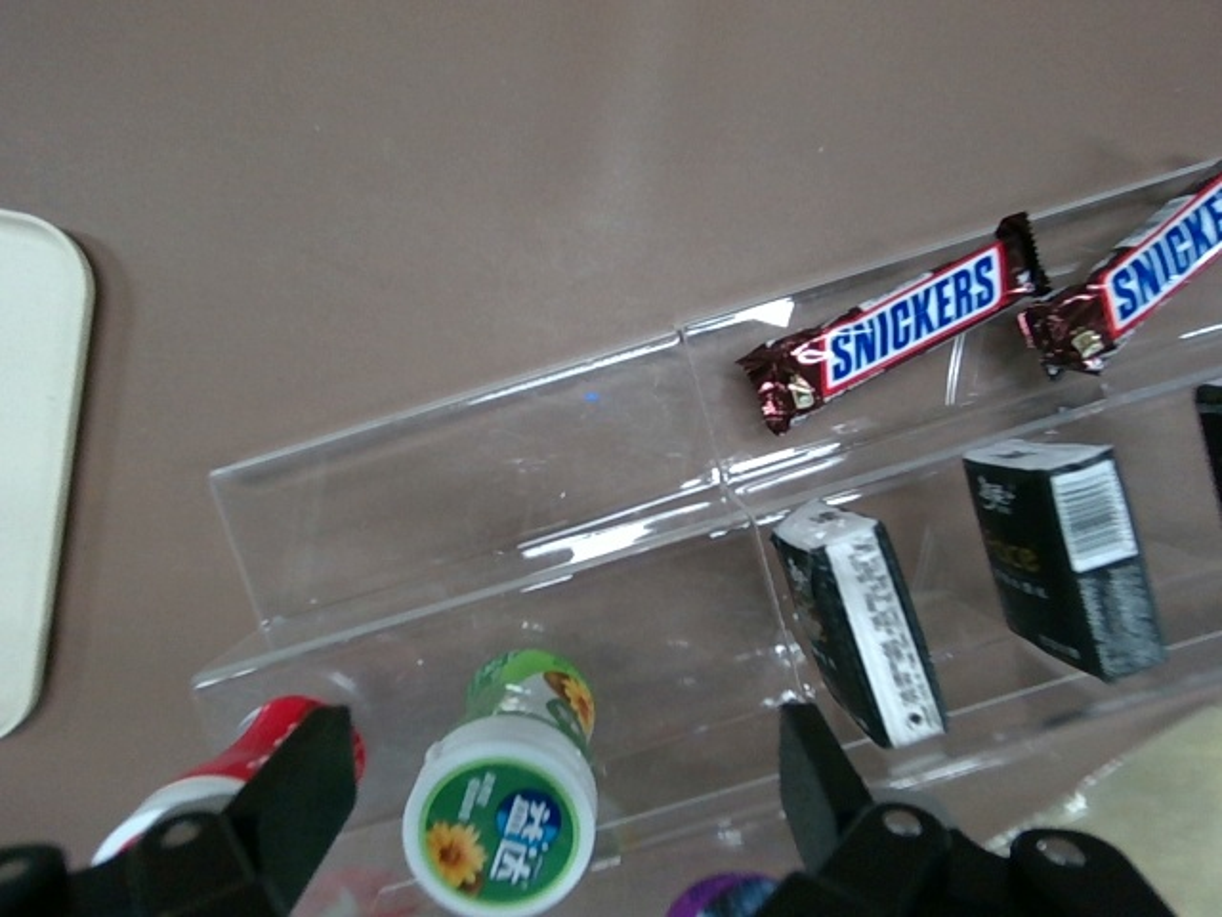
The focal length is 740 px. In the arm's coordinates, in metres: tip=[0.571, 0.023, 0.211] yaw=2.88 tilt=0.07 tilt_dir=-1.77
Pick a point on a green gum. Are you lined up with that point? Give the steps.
Green gum: pixel (508, 803)
Spot straight below the gripper: (604, 542)
Gap right in the picture ≈ -0.023 m
Gap up in the picture ≈ -0.046 m
Picture right, in the arm's axes = (cos(yaw), sin(yaw)) = (cos(2.88), sin(2.88)) = (-0.966, 0.259)
Picture up, in the arm's axes = (-sin(yaw), cos(yaw)) = (-0.259, -0.966)
Move = gap right × picture right + gap up × picture up = -0.023 × (-0.966, 0.259) + (-0.046) × (-0.259, -0.966) = (0.034, 0.038) m
Target = tip + move = (0.571, 0.023) + (0.034, 0.038) = (0.605, 0.061) m
Length of the move = √(0.034² + 0.038²) = 0.051 m
Lined up (within 0.02 m)? 0.051 ≥ 0.02, so no
